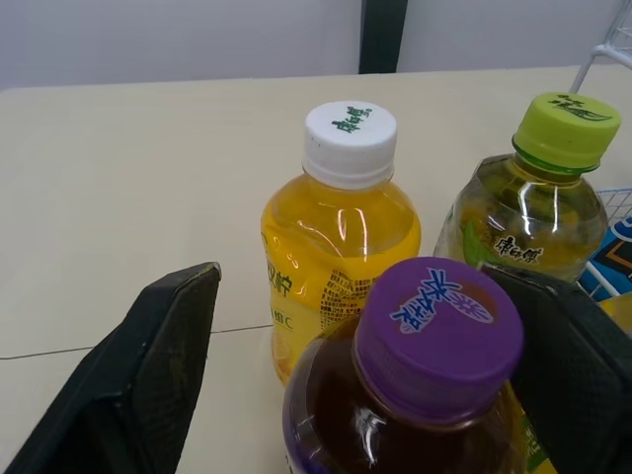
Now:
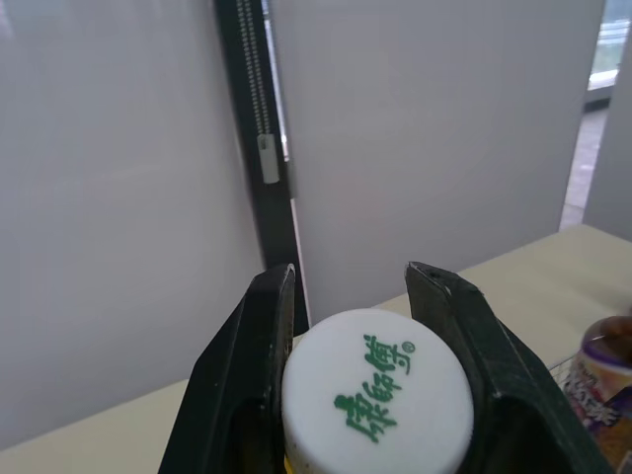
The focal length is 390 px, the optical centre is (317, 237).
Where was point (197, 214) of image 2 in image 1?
out of view
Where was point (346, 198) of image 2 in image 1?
out of view
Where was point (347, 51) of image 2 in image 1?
out of view
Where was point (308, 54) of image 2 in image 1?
out of view
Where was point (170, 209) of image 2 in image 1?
out of view
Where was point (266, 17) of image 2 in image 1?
out of view
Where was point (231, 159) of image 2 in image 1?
out of view
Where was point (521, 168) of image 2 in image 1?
out of view
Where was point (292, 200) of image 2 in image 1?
out of view
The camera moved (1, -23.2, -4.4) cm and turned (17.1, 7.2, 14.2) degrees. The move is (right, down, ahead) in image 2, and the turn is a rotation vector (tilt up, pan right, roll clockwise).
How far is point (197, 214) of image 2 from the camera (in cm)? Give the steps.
Match in image 1: out of view, so can't triangulate
Depth ≈ 63.4 cm
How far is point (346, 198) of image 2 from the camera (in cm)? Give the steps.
Match in image 1: out of view, so can't triangulate
Depth ≈ 73.5 cm
